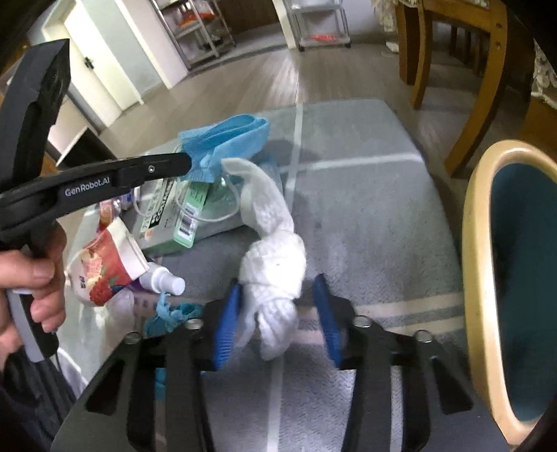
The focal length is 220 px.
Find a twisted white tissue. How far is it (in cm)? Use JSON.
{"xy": [272, 243], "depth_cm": 11.9}
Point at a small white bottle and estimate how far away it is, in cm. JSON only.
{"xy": [164, 280], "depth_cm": 13.8}
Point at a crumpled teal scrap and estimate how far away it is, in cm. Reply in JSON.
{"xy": [171, 315], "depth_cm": 10.8}
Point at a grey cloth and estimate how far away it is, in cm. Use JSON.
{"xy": [366, 195], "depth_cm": 14.6}
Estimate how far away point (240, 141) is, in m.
0.148
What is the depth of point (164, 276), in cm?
13.9
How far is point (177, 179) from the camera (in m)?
0.183
